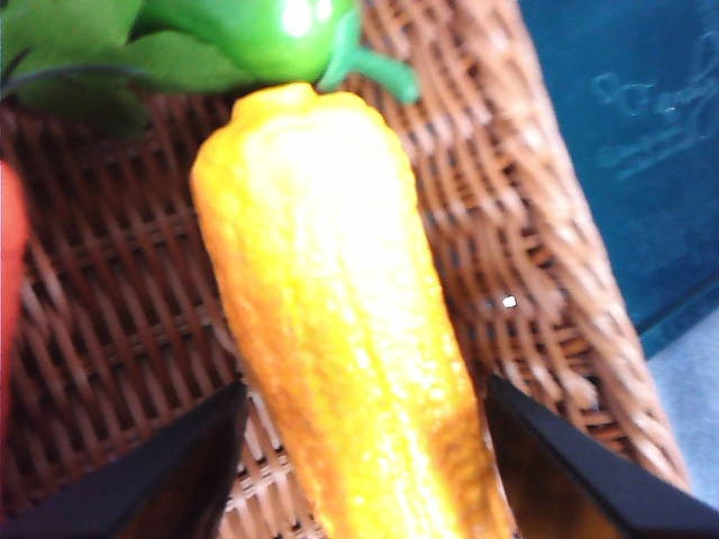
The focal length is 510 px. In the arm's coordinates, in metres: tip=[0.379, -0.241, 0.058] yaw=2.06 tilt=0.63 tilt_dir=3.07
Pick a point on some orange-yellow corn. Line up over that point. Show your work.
Orange-yellow corn: pixel (336, 314)
Going straight down, the gripper lands at: (372, 392)
Gap right in the image ≈ -0.018 m
Gap up in the image ≈ 0.017 m
Image right, in the arm's axes = (cos(yaw), sin(yaw)) = (cos(2.06), sin(2.06)) = (-0.470, 0.883)
Image up, in the arm's axes = (-sin(yaw), cos(yaw)) = (-0.883, -0.470)
Move = gap right × image right + gap up × image up = -0.018 × (-0.470, 0.883) + 0.017 × (-0.883, -0.470) = (-0.007, -0.024) m
New position = tip + move = (0.379, -0.241) + (-0.007, -0.024) = (0.372, -0.265) m
Distance to move = √((-0.007)² + (-0.024)²) = 0.025 m
Lined up before moving (within 0.02 m)? 0.025 ≥ 0.02, so no
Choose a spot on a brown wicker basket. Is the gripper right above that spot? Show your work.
Brown wicker basket: pixel (528, 259)
Going straight down, the gripper lands at: (372, 392)
Gap right in the image ≈ 0.030 m
Gap up in the image ≈ 0.031 m
Image right, in the arm's axes = (cos(yaw), sin(yaw)) = (cos(2.06), sin(2.06)) = (-0.470, 0.883)
Image up, in the arm's axes = (-sin(yaw), cos(yaw)) = (-0.883, -0.470)
Move = gap right × image right + gap up × image up = 0.030 × (-0.470, 0.883) + 0.031 × (-0.883, -0.470) = (-0.041, 0.012) m
New position = tip + move = (0.379, -0.241) + (-0.041, 0.012) = (0.338, -0.229) m
Distance to move = √((-0.041)² + 0.012²) = 0.043 m
Lined up (within 0.02 m)? 0.043 ≥ 0.02, so no
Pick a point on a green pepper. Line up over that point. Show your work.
Green pepper: pixel (270, 27)
Going straight down, the gripper lands at: (372, 392)
Gap right in the image ≈ -0.032 m
Gap up in the image ≈ 0.072 m
Image right, in the arm's axes = (cos(yaw), sin(yaw)) = (cos(2.06), sin(2.06)) = (-0.470, 0.883)
Image up, in the arm's axes = (-sin(yaw), cos(yaw)) = (-0.883, -0.470)
Move = gap right × image right + gap up × image up = -0.032 × (-0.470, 0.883) + 0.072 × (-0.883, -0.470) = (-0.049, -0.062) m
New position = tip + move = (0.379, -0.241) + (-0.049, -0.062) = (0.330, -0.303) m
Distance to move = √((-0.049)² + (-0.062)²) = 0.079 m
Lined up before moving (within 0.02 m)? 0.079 ≥ 0.02, so no
